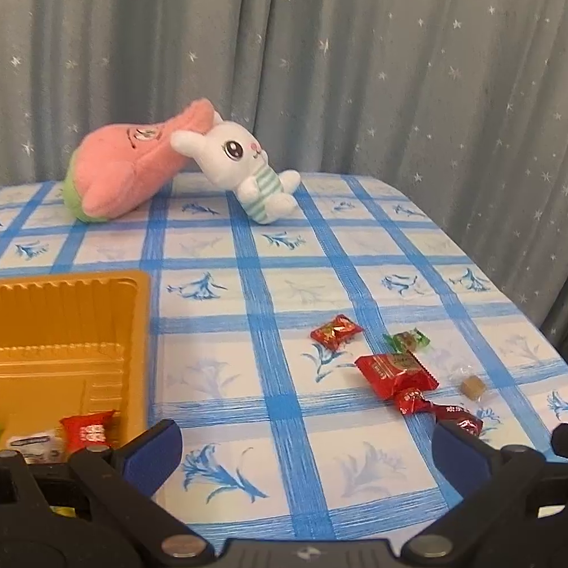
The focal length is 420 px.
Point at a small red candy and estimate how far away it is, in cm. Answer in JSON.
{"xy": [342, 328], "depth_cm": 41.6}
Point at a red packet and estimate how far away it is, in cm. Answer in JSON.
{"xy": [85, 430], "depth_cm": 26.8}
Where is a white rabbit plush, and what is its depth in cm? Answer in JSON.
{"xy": [229, 155], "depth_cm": 50.9}
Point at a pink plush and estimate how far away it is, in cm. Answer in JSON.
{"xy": [122, 162], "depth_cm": 49.3}
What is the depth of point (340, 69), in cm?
72.3
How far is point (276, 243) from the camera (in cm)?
55.9
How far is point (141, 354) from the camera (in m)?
0.286
